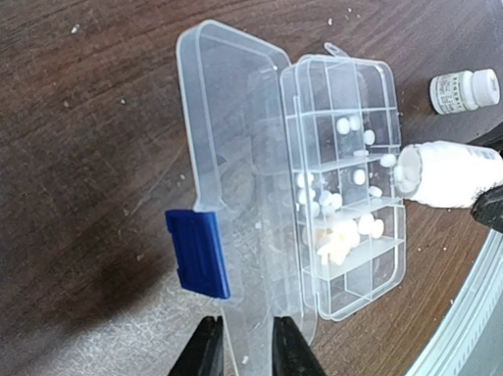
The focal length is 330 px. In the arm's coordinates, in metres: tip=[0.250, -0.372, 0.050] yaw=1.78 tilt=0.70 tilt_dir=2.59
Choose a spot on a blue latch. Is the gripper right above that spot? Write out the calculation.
Blue latch: at (197, 252)
Going straight down, the gripper lands at: (198, 292)
Gap right in the picture ~ -0.016 m
Gap up in the picture ~ 0.028 m
Picture right, in the arm's axes = (cos(yaw), sin(yaw)) = (cos(1.78), sin(1.78)) = (-0.208, 0.978)
Picture up, in the arm's axes = (-sin(yaw), cos(yaw)) = (-0.978, -0.208)
Move = gap right * picture right + gap up * picture up = -0.016 * (-0.208, 0.978) + 0.028 * (-0.978, -0.208) = (-0.024, -0.021) m
New position = tip + move = (0.250, -0.372) + (-0.024, -0.021) = (0.226, -0.393) m
Length of the move = sqrt((-0.024)**2 + (-0.021)**2) = 0.032 m
Lined up (within 0.02 m)? 0.032 >= 0.02, so no
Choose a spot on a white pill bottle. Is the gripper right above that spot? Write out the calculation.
White pill bottle: at (450, 174)
Going straight down, the gripper lands at: (198, 292)
Gap right in the picture ~ 0.096 m
Gap up in the picture ~ 0.049 m
Picture right, in the arm's axes = (cos(yaw), sin(yaw)) = (cos(1.78), sin(1.78)) = (-0.208, 0.978)
Picture up, in the arm's axes = (-sin(yaw), cos(yaw)) = (-0.978, -0.208)
Move = gap right * picture right + gap up * picture up = 0.096 * (-0.208, 0.978) + 0.049 * (-0.978, -0.208) = (-0.068, 0.084) m
New position = tip + move = (0.250, -0.372) + (-0.068, 0.084) = (0.182, -0.288) m
Length of the move = sqrt((-0.068)**2 + 0.084**2) = 0.108 m
Lined up (within 0.02 m)? 0.108 >= 0.02, so no
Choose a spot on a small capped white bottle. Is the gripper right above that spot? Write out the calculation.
Small capped white bottle: at (464, 90)
Going straight down, the gripper lands at: (198, 292)
Gap right in the picture ~ 0.181 m
Gap up in the picture ~ 0.110 m
Picture right, in the arm's axes = (cos(yaw), sin(yaw)) = (cos(1.78), sin(1.78)) = (-0.208, 0.978)
Picture up, in the arm's axes = (-sin(yaw), cos(yaw)) = (-0.978, -0.208)
Move = gap right * picture right + gap up * picture up = 0.181 * (-0.208, 0.978) + 0.110 * (-0.978, -0.208) = (-0.145, 0.154) m
New position = tip + move = (0.250, -0.372) + (-0.145, 0.154) = (0.105, -0.218) m
Length of the move = sqrt((-0.145)**2 + 0.154**2) = 0.212 m
Lined up (within 0.02 m)? 0.212 >= 0.02, so no
